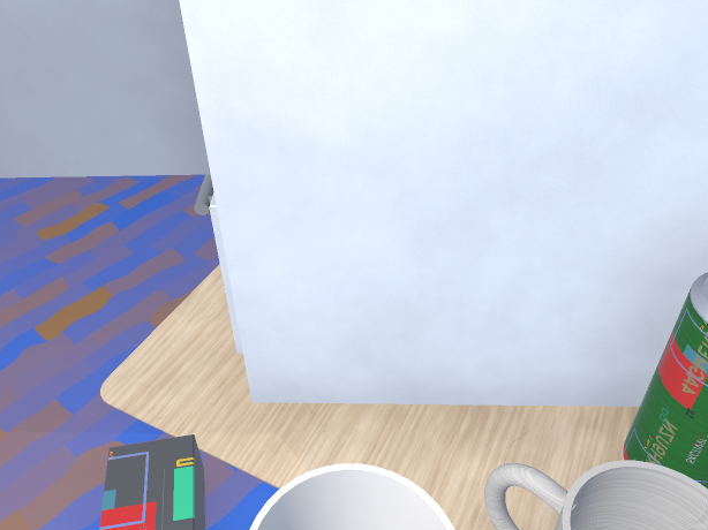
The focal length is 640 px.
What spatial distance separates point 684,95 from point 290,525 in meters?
0.253

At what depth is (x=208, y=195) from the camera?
457 millimetres

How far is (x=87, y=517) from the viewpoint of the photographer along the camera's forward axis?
36.1 cm

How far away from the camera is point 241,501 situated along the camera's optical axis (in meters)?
0.369

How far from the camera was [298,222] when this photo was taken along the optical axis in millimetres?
324

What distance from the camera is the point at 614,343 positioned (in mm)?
381

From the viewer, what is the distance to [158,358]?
1.475 ft

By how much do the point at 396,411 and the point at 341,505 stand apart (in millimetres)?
127

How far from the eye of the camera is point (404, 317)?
0.368m

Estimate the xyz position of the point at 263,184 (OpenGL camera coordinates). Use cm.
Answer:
(-4.4, 3.9, -30.9)

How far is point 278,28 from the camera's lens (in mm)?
258

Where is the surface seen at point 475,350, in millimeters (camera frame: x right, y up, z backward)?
(72, -51, -386)

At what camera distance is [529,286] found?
35.2cm

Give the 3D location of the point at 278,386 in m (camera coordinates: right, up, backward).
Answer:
(-0.049, -0.078, -0.410)
